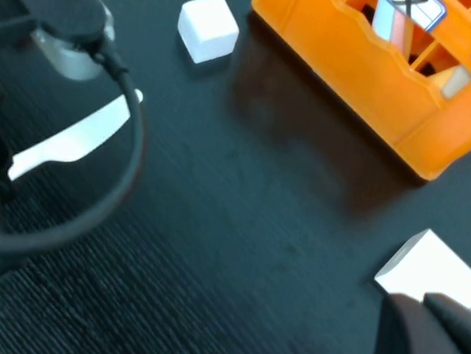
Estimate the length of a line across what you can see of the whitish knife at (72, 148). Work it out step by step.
Actual size: about 2.4 cm
Endpoints: (62, 130), (79, 159)
Size in the image = sqrt((79 - 62)^2 + (159 - 130)^2) = 34 px
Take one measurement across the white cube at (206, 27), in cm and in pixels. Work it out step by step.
Actual size: about 4.2 cm
Endpoints: (181, 36), (234, 19)
Size in the image = sqrt((234 - 181)^2 + (36 - 19)^2) = 56 px
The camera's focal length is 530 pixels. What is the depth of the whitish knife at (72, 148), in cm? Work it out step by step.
Depth = focal length * actual size / size in the image = 530 * 2.4 / 34 = 37.4 cm
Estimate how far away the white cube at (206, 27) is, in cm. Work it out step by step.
Depth = focal length * actual size / size in the image = 530 * 4.2 / 56 = 39.8 cm
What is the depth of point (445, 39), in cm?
31.1
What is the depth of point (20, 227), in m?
0.339
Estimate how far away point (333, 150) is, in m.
0.406
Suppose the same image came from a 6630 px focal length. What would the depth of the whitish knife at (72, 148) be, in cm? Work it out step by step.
Depth = focal length * actual size / size in the image = 6630 * 2.4 / 34 = 468.0 cm
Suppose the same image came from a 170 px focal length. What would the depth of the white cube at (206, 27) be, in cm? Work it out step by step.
Depth = focal length * actual size / size in the image = 170 * 4.2 / 56 = 12.8 cm
